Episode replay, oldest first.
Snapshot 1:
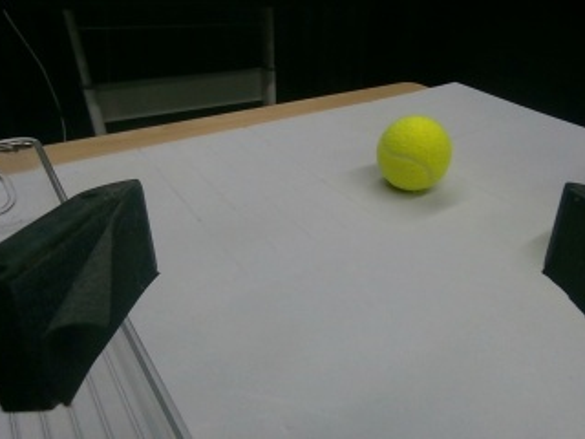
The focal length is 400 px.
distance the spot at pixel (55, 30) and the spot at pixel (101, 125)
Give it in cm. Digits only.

32.3

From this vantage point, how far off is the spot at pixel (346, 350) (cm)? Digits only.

21.5

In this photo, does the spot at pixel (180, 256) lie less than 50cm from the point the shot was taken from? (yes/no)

Yes.

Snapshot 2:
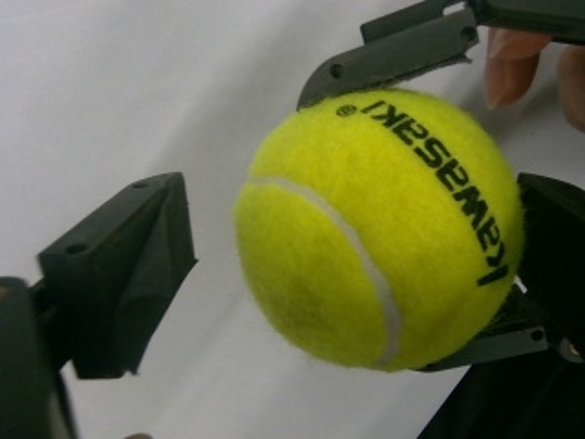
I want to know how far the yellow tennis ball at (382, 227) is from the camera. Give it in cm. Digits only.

8.1

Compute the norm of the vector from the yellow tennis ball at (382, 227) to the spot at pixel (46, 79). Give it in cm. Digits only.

15.7

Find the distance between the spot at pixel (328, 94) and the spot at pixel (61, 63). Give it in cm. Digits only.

13.0

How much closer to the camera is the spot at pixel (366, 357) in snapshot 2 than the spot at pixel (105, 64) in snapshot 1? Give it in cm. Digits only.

137.7

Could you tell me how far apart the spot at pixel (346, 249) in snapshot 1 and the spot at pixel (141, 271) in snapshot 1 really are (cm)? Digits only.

21.3

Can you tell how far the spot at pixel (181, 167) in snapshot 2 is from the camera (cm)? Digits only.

17.8

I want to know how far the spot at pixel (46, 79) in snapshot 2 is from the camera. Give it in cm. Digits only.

16.8

